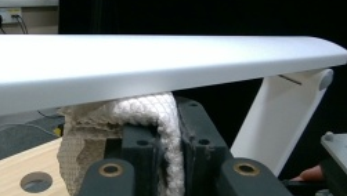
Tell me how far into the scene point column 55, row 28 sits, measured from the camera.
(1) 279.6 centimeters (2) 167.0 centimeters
(2) 167.0 centimeters
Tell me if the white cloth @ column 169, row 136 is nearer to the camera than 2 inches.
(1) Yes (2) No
(2) No
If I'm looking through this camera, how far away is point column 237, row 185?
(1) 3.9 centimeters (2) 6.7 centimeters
(2) 6.7 centimeters
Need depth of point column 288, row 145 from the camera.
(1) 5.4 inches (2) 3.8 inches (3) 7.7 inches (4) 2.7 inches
(3) 7.7 inches
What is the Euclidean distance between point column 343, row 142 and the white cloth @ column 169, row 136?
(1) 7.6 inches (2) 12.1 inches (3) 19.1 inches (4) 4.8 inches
(1) 7.6 inches
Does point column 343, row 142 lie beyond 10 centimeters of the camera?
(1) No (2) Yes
(2) Yes
